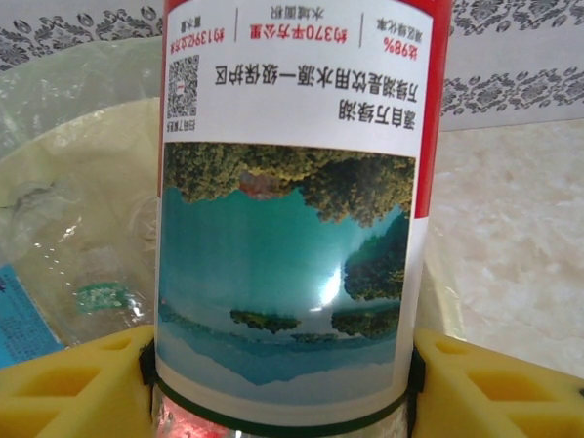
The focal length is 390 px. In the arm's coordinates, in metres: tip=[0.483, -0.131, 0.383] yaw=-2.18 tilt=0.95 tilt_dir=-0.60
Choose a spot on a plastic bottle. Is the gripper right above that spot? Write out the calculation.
Plastic bottle: at (287, 213)
Where the gripper would land: (283, 346)
Offset right in the image ≈ 0.001 m
Offset up in the image ≈ 0.015 m
Image right, in the arm's axes = (cos(yaw), sin(yaw)) = (cos(-2.18), sin(-2.18)) = (-0.572, -0.820)
Image up, in the arm's axes = (-sin(yaw), cos(yaw)) = (0.820, -0.572)
Move = offset right × image right + offset up × image up = 0.001 × (-0.572, -0.820) + 0.015 × (0.820, -0.572) = (0.012, -0.009) m
Goal = tip + move = (0.483, -0.131) + (0.012, -0.009) = (0.495, -0.140) m
Length of the move = √(0.012² + (-0.009)²) = 0.015 m
Lined up (within 0.02 m)? 0.015 < 0.02, so yes
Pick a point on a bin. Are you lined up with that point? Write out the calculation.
Bin: at (62, 164)
Where the gripper would land: (283, 346)
Offset right in the image ≈ -0.133 m
Offset up in the image ≈ 0.113 m
Image right, in the arm's axes = (cos(yaw), sin(yaw)) = (cos(-2.18), sin(-2.18)) = (-0.572, -0.820)
Image up, in the arm's axes = (-sin(yaw), cos(yaw)) = (0.820, -0.572)
Move = offset right × image right + offset up × image up = -0.133 × (-0.572, -0.820) + 0.113 × (0.820, -0.572) = (0.169, 0.044) m
Goal = tip + move = (0.483, -0.131) + (0.169, 0.044) = (0.652, -0.087) m
Length of the move = √(0.169² + 0.044²) = 0.175 m
Lined up (within 0.02 m)? 0.175 ≥ 0.02, so no
